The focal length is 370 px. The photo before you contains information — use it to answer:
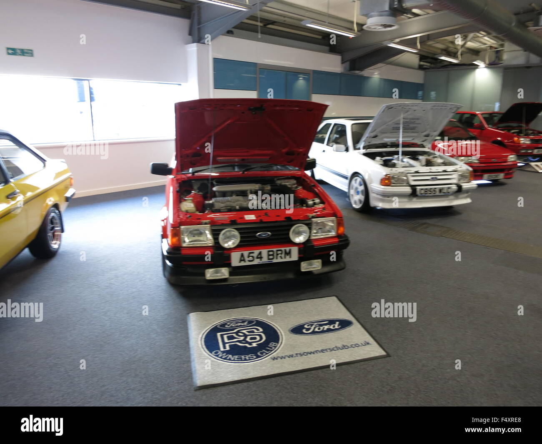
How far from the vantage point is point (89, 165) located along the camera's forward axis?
6805 millimetres

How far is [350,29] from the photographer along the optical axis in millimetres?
10406

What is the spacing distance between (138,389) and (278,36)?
9.68 metres

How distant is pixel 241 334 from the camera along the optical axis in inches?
99.7

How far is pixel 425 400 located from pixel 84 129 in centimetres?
691

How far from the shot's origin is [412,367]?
86.6 inches

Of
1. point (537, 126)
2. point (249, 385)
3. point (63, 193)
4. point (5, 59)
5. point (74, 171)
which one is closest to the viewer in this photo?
point (249, 385)

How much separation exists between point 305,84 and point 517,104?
5.35 meters

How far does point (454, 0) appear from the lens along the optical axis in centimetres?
532

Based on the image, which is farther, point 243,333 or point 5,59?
point 5,59

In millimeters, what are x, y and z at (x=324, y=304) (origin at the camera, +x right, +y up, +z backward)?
(423, -652, -2949)

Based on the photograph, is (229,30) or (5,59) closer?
(5,59)

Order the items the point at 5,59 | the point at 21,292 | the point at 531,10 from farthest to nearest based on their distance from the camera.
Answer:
the point at 531,10 → the point at 5,59 → the point at 21,292

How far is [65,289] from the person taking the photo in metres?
3.22

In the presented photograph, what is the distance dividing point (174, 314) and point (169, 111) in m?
6.30

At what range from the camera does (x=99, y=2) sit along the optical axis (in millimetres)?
6324

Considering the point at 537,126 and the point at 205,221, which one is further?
the point at 537,126

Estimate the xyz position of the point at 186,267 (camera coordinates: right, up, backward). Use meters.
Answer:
(-0.63, -0.33, -2.76)

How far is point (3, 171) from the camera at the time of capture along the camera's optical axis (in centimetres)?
313

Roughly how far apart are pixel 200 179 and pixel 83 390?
1921 mm

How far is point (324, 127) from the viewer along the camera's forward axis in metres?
6.85

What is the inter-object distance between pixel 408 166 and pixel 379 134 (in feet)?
2.21

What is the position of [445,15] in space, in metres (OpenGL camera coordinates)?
(3.99, 4.71, -8.53)
